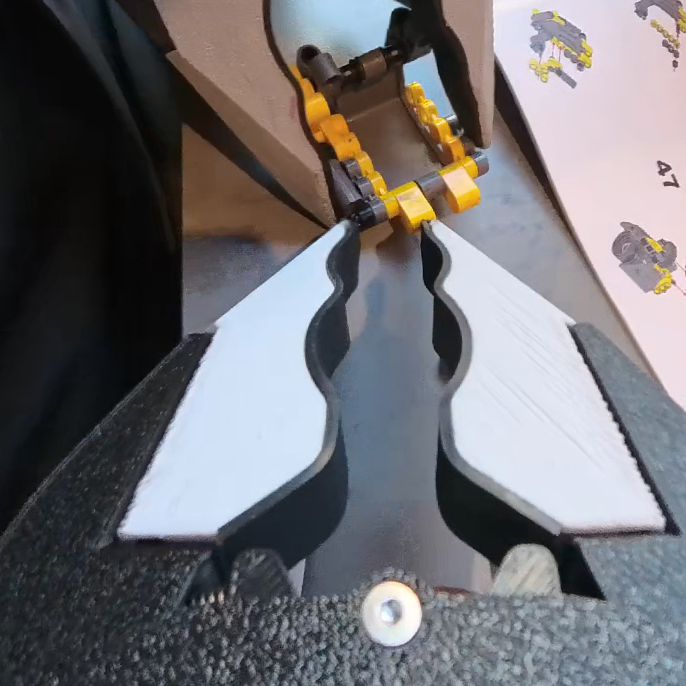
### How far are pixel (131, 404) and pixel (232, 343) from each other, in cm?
Estimated: 1.9 cm.

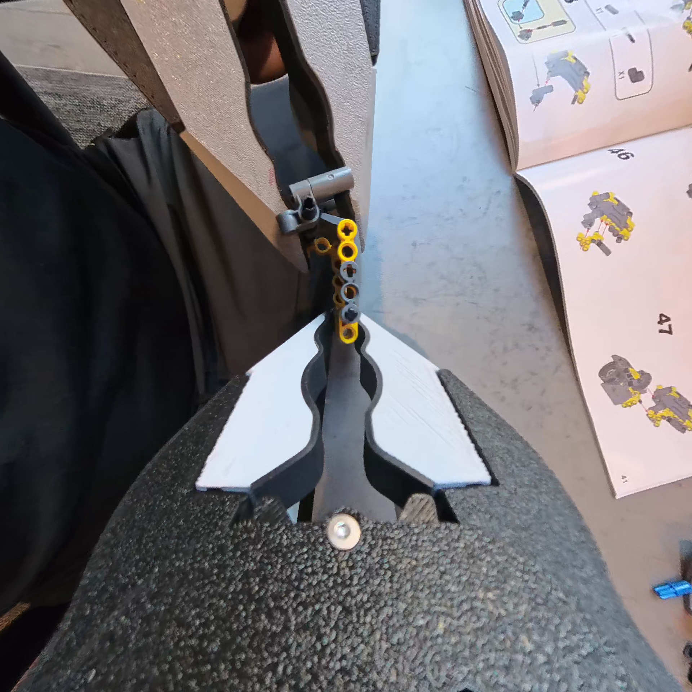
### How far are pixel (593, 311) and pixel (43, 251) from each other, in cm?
Estimated: 28.2 cm.

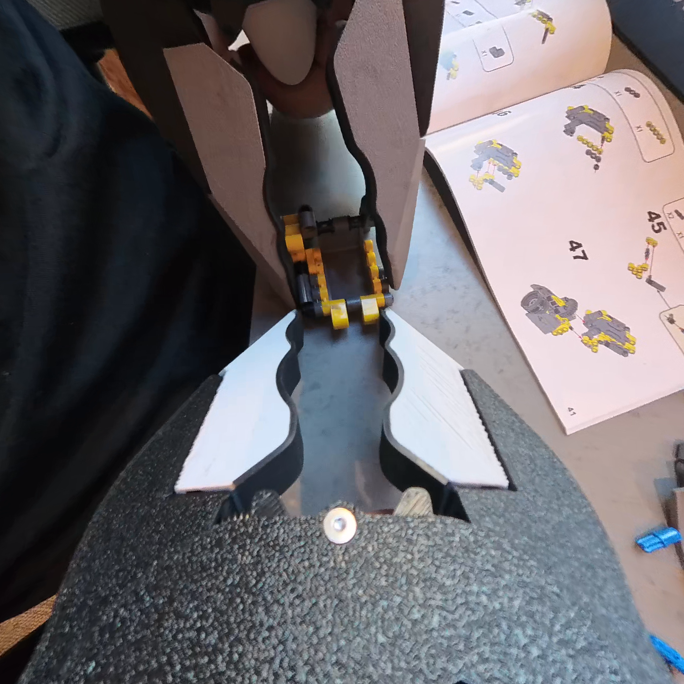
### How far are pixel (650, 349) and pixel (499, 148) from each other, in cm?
Estimated: 12.9 cm.

